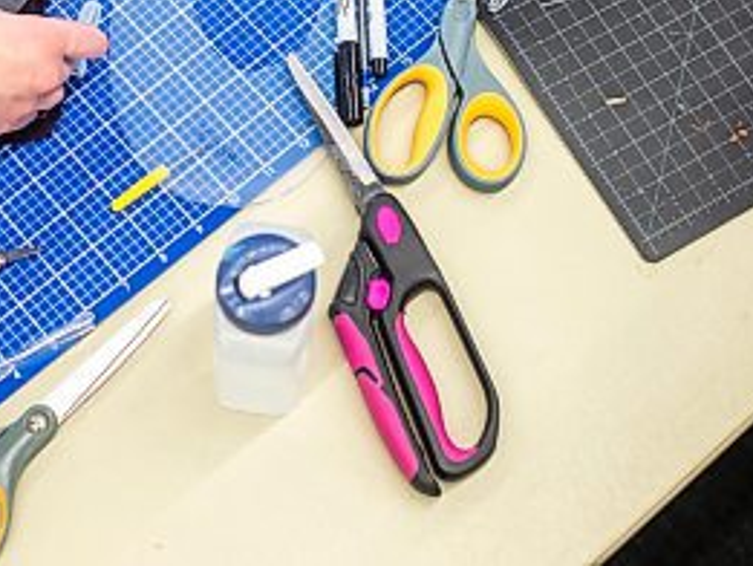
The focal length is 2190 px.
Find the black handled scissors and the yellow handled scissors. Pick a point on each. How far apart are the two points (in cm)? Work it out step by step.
Black handled scissors: pixel (385, 327), depth: about 119.1 cm
Yellow handled scissors: pixel (457, 79), depth: about 125.2 cm
Gap across the image: about 14.4 cm
Depth gap = 125.2 - 119.1 = 6.1 cm
Straight-line distance = sqrt(gap across the image^2 + depth gap^2) = sqrt(14.4^2 + 6.1^2) = 15.6 cm
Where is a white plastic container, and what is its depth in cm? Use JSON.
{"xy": [263, 319], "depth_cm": 110.5}
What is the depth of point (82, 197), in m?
1.259
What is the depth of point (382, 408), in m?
1.179
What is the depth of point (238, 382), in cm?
118.3
